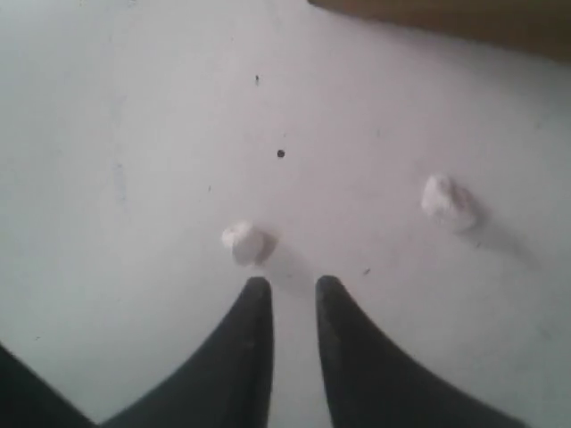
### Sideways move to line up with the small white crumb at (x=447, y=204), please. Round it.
Right 8 cm.

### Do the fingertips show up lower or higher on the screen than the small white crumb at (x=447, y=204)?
Lower.

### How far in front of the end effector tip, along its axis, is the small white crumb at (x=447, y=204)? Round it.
Around 9 cm.

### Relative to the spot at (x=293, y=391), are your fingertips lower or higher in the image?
Higher.

